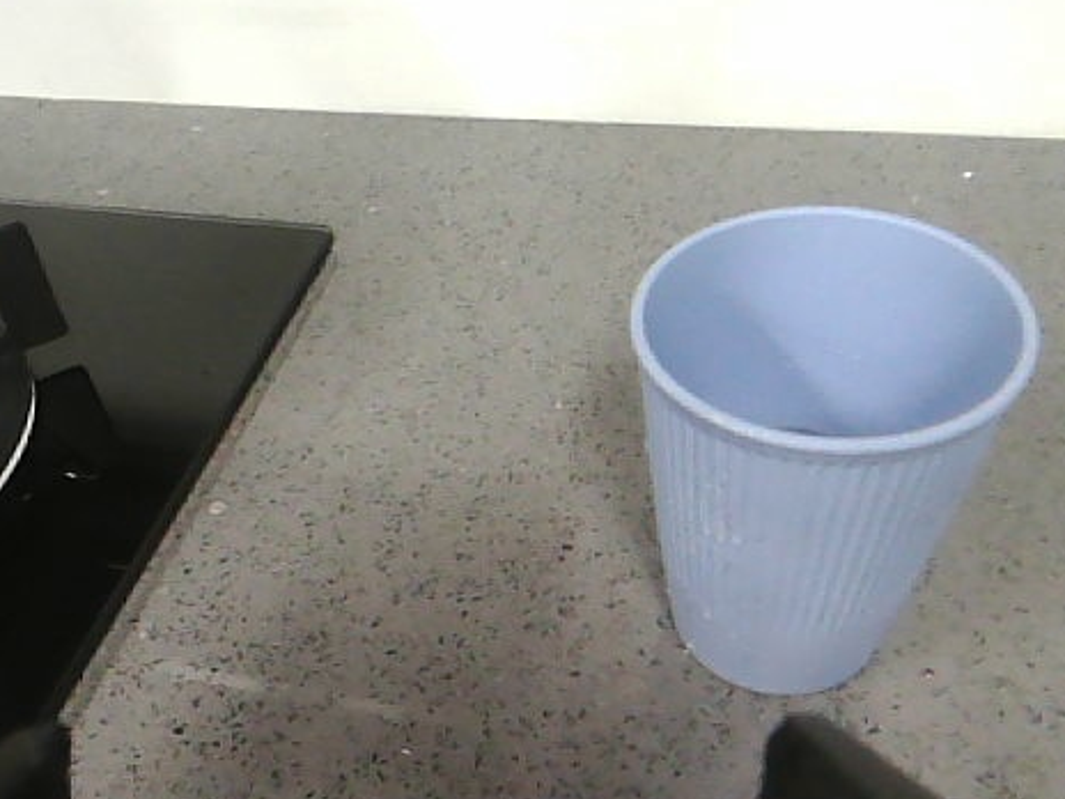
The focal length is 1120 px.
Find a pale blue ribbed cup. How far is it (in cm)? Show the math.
Position in the image: (836, 354)
Endpoints: (675, 622), (898, 216)
Size in pixels = sqrt((898 - 675)^2 + (622 - 216)^2) = 463 px
Actual size: about 11.5 cm
Depth = focal length * actual size / size in pixels = 1120 * 11.5 / 463 = 27.8 cm
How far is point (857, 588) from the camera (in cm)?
25.4
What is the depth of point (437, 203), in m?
0.48
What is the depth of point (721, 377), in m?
0.28
